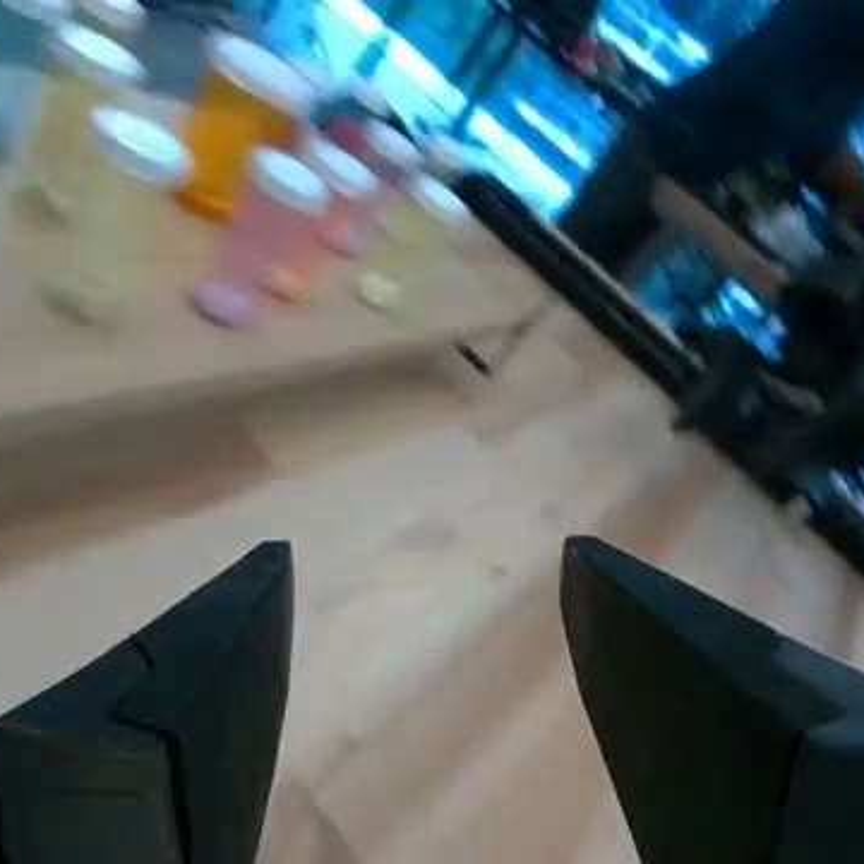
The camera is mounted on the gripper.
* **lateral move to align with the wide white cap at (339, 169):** left 18 millimetres
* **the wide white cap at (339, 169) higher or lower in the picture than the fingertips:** higher
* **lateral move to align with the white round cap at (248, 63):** left 54 millimetres
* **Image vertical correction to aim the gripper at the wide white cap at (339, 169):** up
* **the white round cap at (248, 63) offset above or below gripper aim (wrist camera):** up 91 millimetres
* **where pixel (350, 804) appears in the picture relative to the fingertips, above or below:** below
